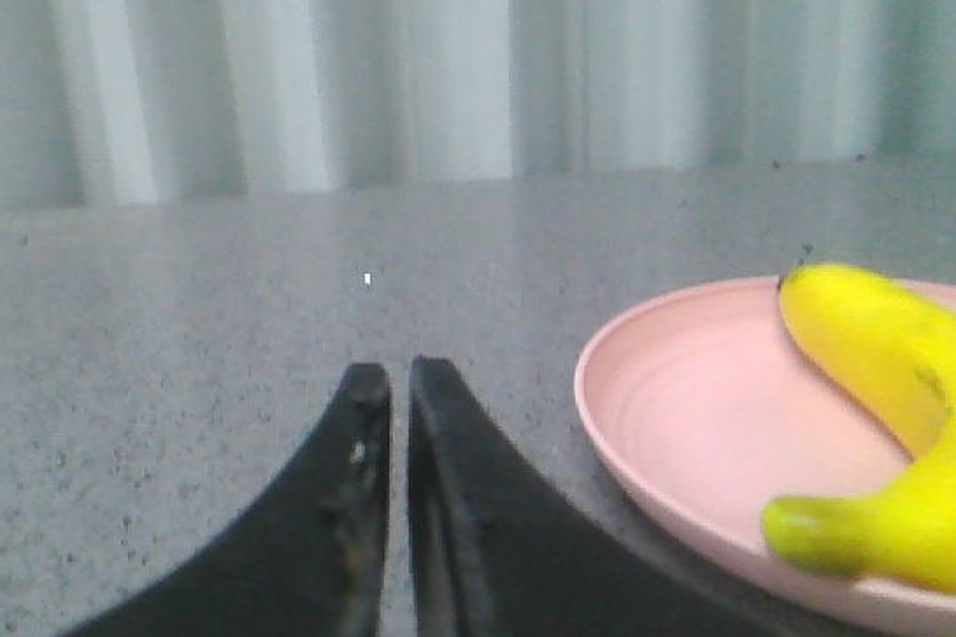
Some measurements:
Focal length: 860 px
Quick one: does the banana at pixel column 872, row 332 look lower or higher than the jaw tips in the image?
higher
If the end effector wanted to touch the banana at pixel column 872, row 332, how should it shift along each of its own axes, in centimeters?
16.5 centimetres to the right, 6.9 centimetres down, 16.6 centimetres forward
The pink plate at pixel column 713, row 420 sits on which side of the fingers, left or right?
right
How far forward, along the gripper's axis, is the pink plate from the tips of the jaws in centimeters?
around 17.6 centimetres
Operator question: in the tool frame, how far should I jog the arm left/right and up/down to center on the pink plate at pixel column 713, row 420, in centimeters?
12.0 centimetres to the right, 11.1 centimetres down
